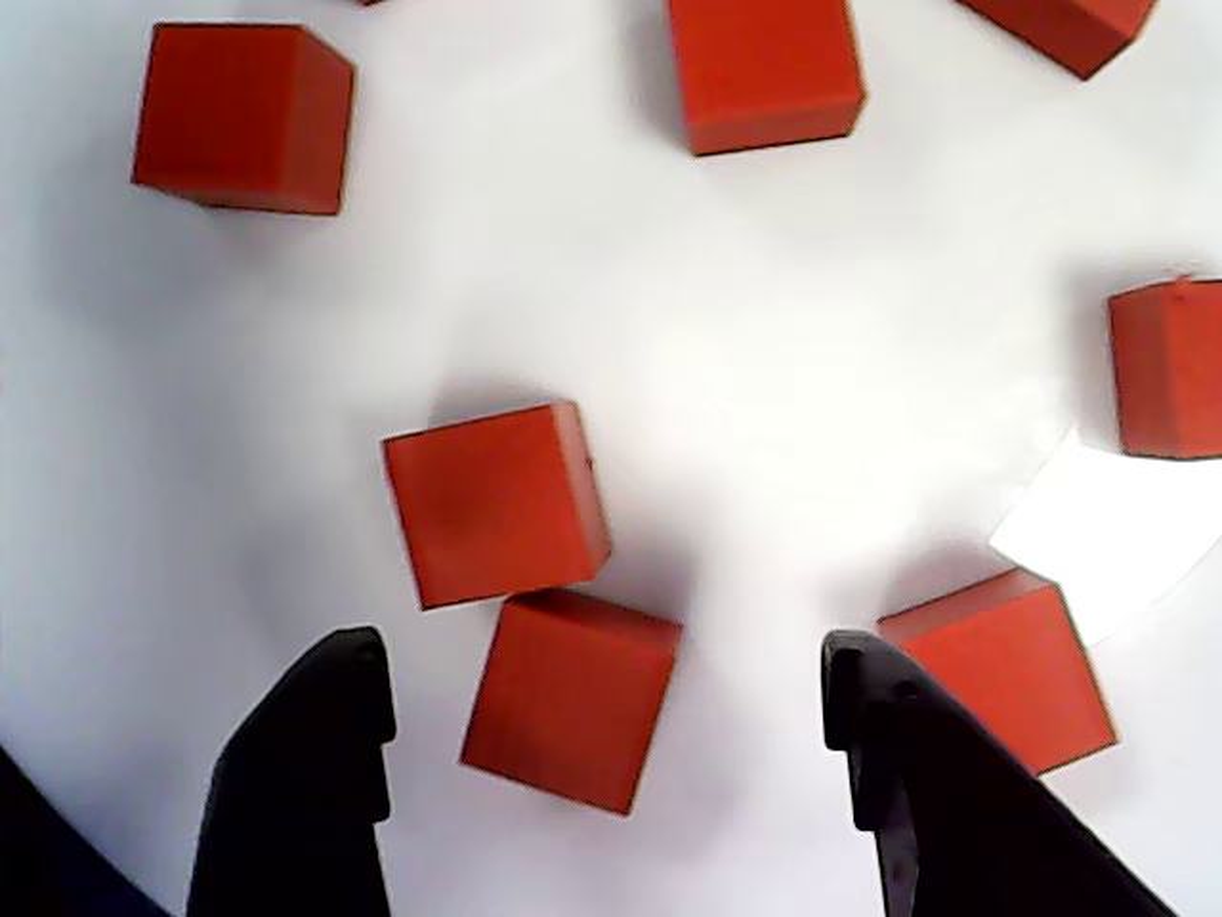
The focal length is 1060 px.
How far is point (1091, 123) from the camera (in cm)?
14.2
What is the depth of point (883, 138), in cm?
14.2
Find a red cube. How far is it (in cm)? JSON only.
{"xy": [579, 663], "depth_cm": 12.7}
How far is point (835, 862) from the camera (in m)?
0.147
